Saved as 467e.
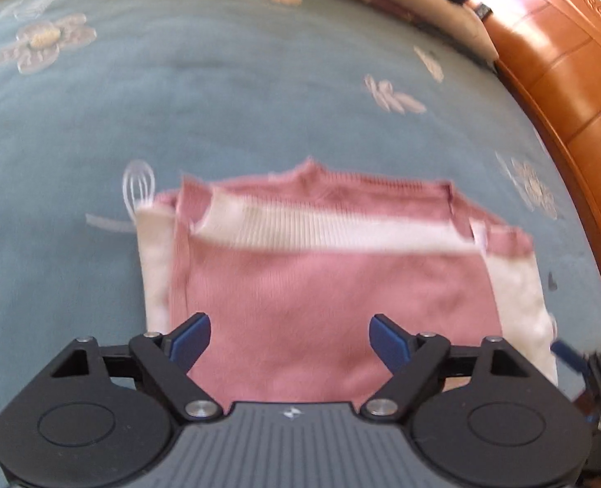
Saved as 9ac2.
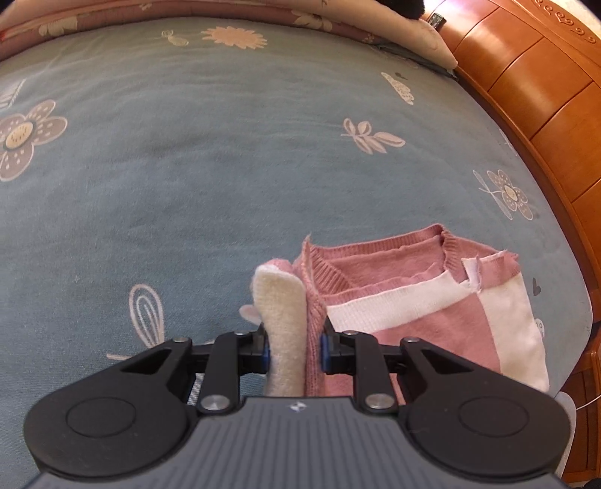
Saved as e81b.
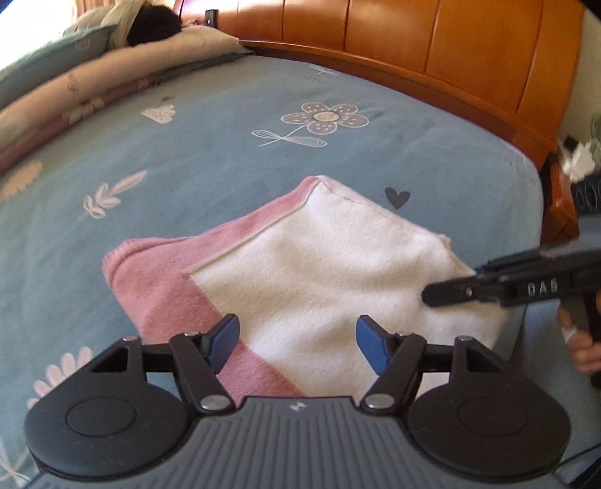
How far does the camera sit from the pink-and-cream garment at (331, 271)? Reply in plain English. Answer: The pink-and-cream garment at (331, 271) sits about 22.3 centimeters away.
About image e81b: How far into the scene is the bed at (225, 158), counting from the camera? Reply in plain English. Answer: Looks like 39.3 centimeters.
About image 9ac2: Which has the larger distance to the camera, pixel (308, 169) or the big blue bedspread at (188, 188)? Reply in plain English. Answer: Pixel (308, 169) is further.
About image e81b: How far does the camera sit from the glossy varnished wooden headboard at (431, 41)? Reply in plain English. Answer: 49.1 centimeters from the camera.
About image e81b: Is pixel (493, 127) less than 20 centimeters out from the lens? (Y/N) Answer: N
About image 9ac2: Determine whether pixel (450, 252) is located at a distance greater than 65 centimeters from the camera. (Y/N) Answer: N
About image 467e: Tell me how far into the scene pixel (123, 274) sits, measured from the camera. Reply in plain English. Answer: 18.6 centimeters or so.
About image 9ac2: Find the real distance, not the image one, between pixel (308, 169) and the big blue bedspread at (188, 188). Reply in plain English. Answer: It's about 14.1 centimeters.
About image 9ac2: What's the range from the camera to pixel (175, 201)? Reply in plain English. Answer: The depth is 24.8 centimeters.
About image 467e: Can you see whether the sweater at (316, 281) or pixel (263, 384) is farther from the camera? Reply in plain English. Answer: The sweater at (316, 281), I'd say.
